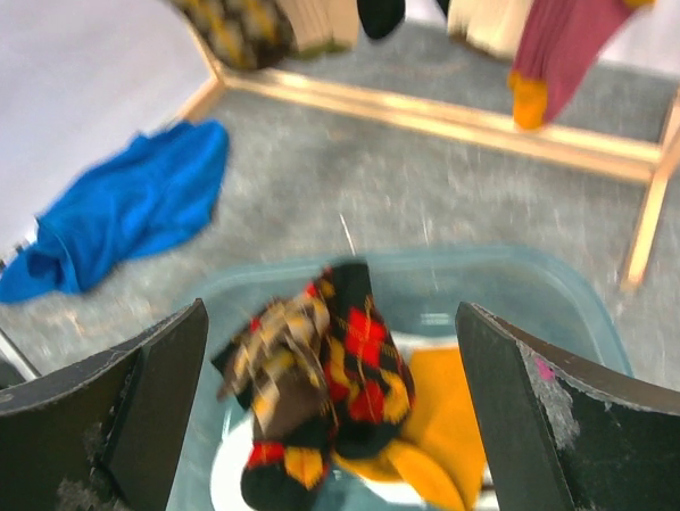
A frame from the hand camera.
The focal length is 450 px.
- How far back from the lens is point (101, 430)?
(1) 18.0 centimetres (2) 8.3 centimetres
- (2) 8.3 centimetres
- How far back from the lens is point (421, 380)?
(1) 20.9 centimetres (2) 35.6 centimetres (3) 60.7 centimetres (4) 103.5 centimetres
- (2) 35.6 centimetres
- How far back from the lens is point (282, 486)?
(1) 70.7 centimetres (2) 33.1 centimetres
- (2) 33.1 centimetres
- How far back from the lens is point (126, 393)?
(1) 19.0 centimetres (2) 79.3 centimetres (3) 9.3 centimetres (4) 38.8 centimetres
- (3) 9.3 centimetres
- How far back from the lens is point (144, 370)?
(1) 18.3 centimetres (2) 10.1 centimetres (3) 33.1 centimetres (4) 59.7 centimetres
- (2) 10.1 centimetres
- How far back from the lens is point (288, 500)?
(1) 32.7 centimetres (2) 16.5 centimetres
- (1) 32.7 centimetres
- Next, the distance between point (144, 370) and point (421, 380).
(1) 48.1 centimetres (2) 28.7 centimetres
- (2) 28.7 centimetres
